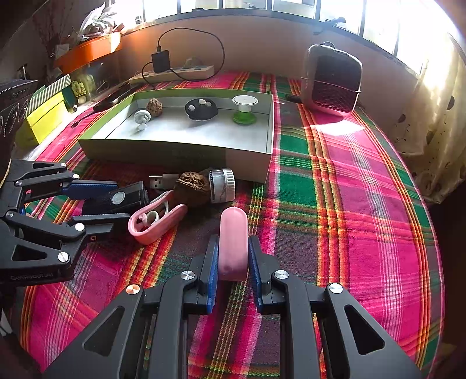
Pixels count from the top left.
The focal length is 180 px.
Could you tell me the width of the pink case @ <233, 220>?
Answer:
About 1.7 centimetres.
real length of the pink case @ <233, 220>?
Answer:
About 4.8 centimetres.
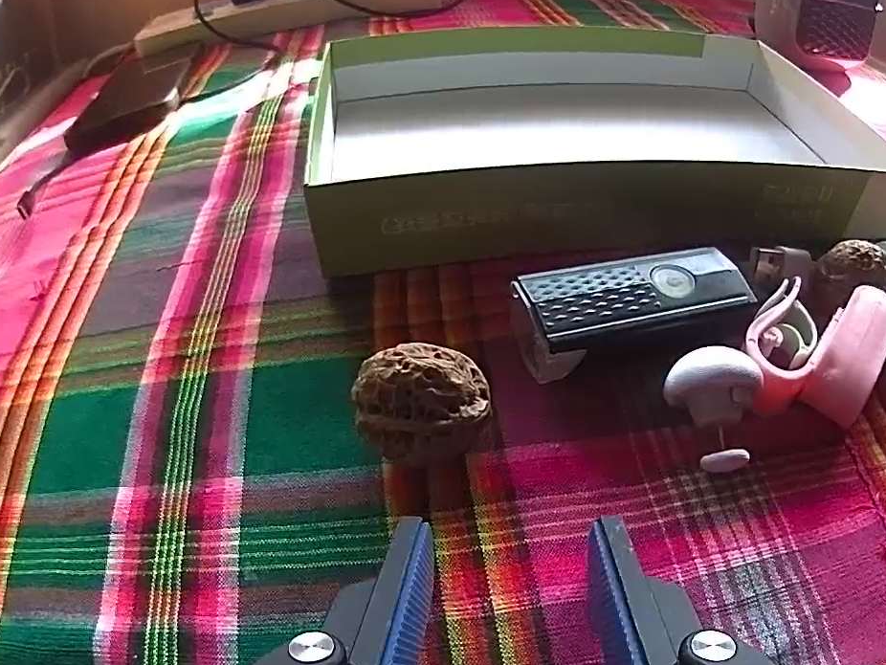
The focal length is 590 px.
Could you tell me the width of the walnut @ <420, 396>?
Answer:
About 3.1 centimetres.
